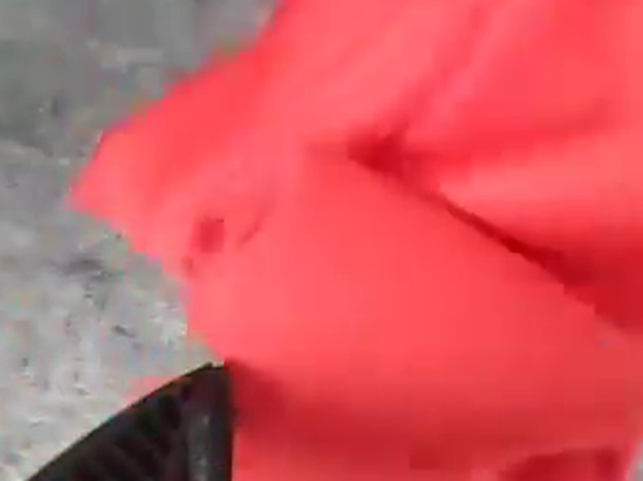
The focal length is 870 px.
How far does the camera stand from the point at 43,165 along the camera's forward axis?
0.199 m

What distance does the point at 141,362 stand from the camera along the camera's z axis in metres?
0.221

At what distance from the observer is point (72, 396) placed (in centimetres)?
22.6

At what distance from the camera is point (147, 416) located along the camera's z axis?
11.6 cm

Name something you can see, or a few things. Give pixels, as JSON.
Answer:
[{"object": "crumpled red shirt", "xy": [537, 176]}]

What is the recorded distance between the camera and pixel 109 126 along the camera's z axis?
0.195m

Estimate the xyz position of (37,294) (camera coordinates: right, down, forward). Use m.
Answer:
(-0.070, 0.013, 0.213)

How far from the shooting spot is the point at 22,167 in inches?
7.84

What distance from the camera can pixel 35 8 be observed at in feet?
0.604

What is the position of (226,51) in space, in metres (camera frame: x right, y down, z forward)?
(-0.021, -0.041, 0.189)

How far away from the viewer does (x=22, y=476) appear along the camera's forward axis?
0.775ft

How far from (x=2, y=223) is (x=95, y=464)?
11.6cm
